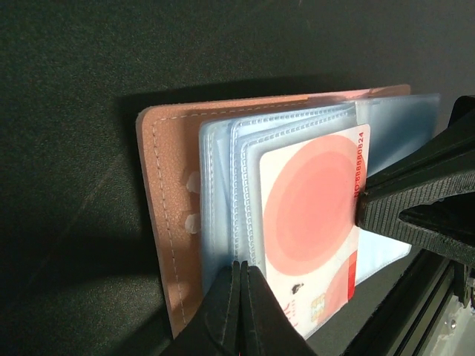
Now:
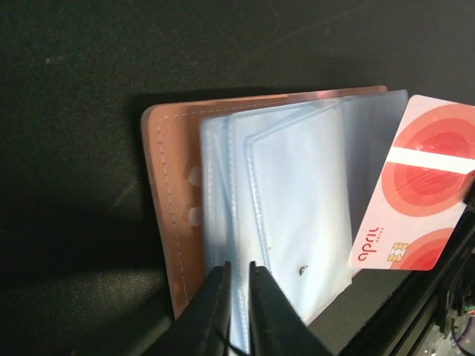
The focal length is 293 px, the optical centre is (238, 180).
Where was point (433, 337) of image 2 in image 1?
[453, 307]
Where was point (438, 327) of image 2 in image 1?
[457, 297]
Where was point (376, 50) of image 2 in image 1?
[362, 14]
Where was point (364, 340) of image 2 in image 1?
[378, 323]
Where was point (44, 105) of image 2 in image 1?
out of view
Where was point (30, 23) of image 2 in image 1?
out of view
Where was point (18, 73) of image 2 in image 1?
out of view
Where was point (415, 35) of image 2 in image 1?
out of view
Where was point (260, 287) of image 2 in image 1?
on the gripper
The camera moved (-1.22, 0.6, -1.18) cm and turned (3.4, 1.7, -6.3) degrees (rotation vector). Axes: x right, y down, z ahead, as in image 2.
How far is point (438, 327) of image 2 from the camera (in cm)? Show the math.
Match in image 1: (457, 297)
Lens distortion: small
With the camera's turn undone = (457, 297) rotated by (-3.4, -1.7, 6.3) degrees = (435, 338)
Parallax in y = 338 - 327 = 11 px
Pixels from centre = 338 - 180 = 158 px
Depth = (focal length * move down - pixels from centre * move ahead) / parallax = (293 * 0.6 - 158 * (-1.18)) / 11 = (175.8 - (-186.44)) / 11 = 362.24 / 11 = 32.9 cm
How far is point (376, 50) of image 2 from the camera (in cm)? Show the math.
Match in image 1: (362, 14)
Lens distortion: small
With the camera's turn undone = (362, 14) rotated by (-3.4, -1.7, 6.3) degrees = (364, 51)
Parallax in x = 364 - 376 = -12 px
Pixels from centre = 364 - 238 = 126 px
Depth = (focal length * move right - pixels from centre * move ahead) / parallax = (293 * (-1.22) - 126 * (-1.18)) / (-12) = (-357.46 - (-148.68)) / (-12) = -208.78 / (-12) = 17.4 cm
